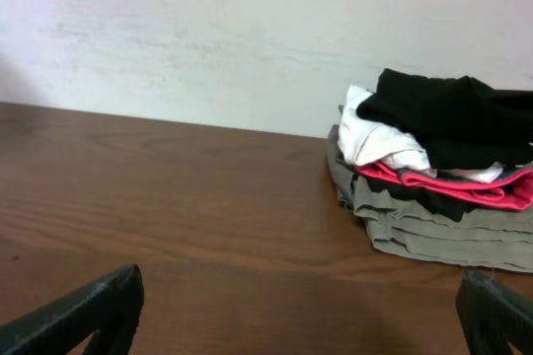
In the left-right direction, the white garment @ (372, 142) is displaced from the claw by 8.1 centimeters to the right.
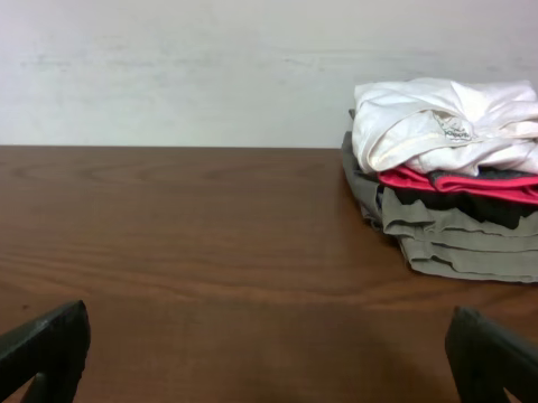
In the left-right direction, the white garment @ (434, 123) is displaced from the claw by 16.4 centimeters to the right.
